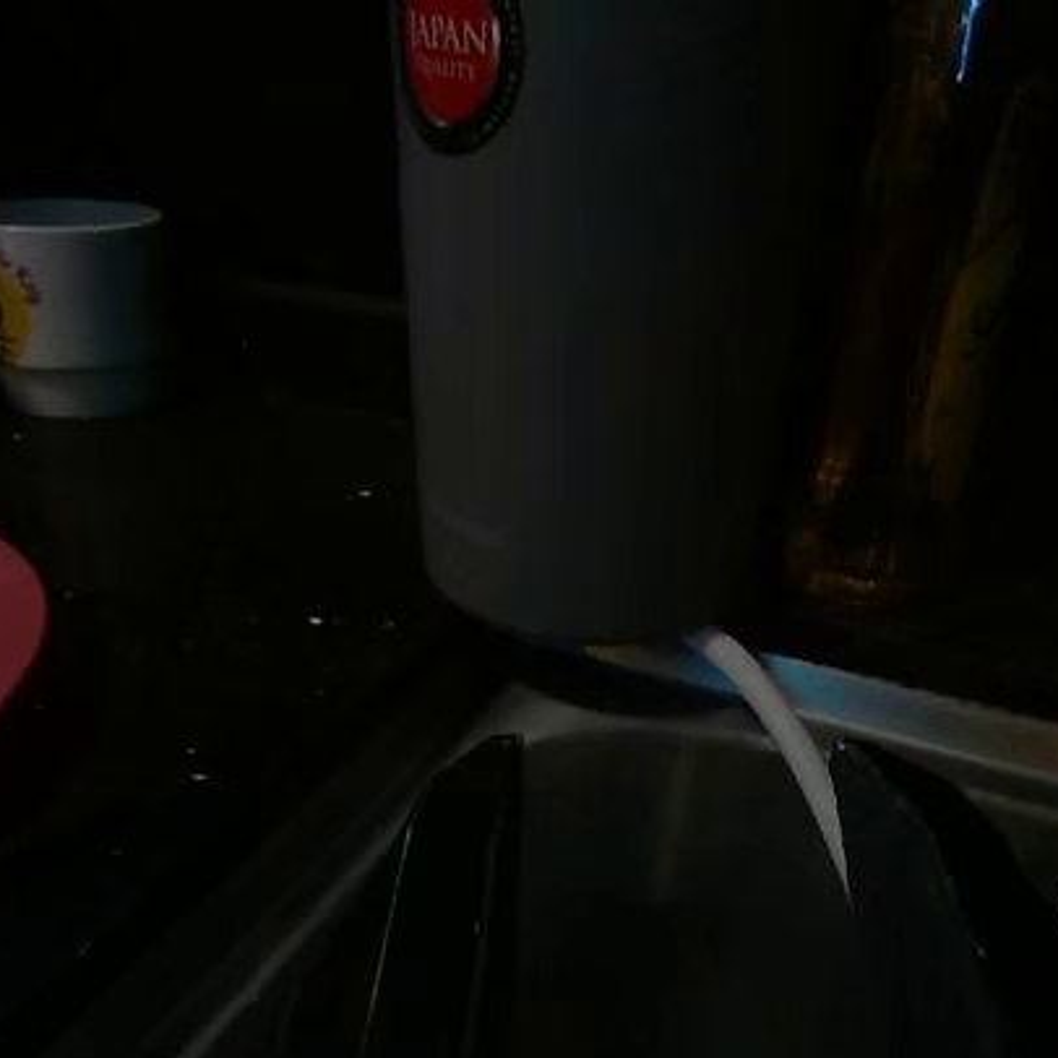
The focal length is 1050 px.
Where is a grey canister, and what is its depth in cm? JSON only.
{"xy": [595, 290], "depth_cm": 27.4}
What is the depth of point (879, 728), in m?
0.333
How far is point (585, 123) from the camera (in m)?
0.253
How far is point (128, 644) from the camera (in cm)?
31.1
